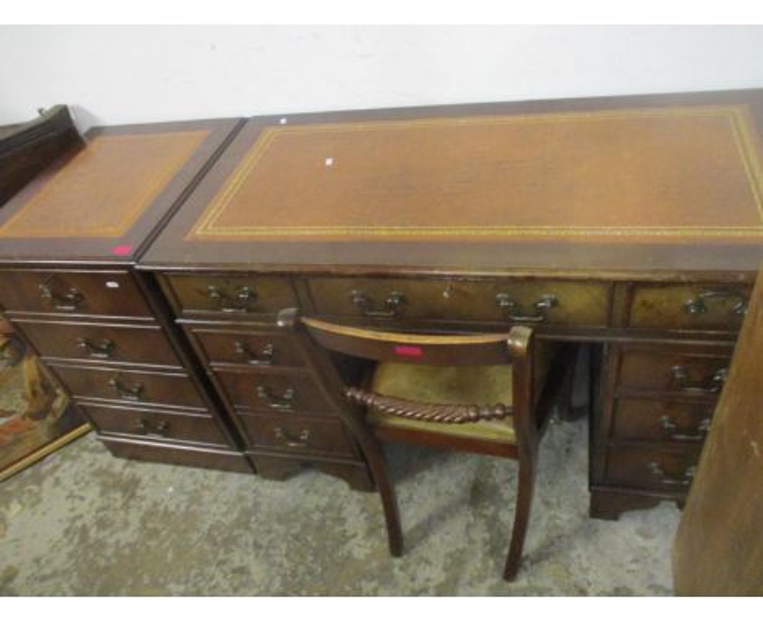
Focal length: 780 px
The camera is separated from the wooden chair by 193 cm.
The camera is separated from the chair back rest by 151 cm.
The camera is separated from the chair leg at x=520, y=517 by 202 cm.
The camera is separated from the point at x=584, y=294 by 167 cm.
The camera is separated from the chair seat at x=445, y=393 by 196 cm.
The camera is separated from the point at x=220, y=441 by 247 cm.
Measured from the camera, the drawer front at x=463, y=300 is 175 cm away.
